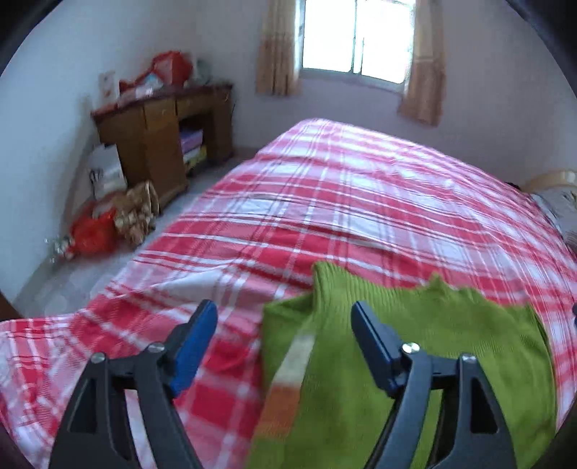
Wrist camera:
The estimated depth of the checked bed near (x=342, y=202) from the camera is 35.8 cm.
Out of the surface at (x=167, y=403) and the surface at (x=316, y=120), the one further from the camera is the surface at (x=316, y=120).
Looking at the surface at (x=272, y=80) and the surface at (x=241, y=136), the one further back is the surface at (x=241, y=136).
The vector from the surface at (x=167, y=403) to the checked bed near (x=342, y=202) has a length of 36.0 cm.
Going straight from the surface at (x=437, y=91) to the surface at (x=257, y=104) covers 166.3 cm.
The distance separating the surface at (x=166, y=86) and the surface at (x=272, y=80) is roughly 89.5 cm.
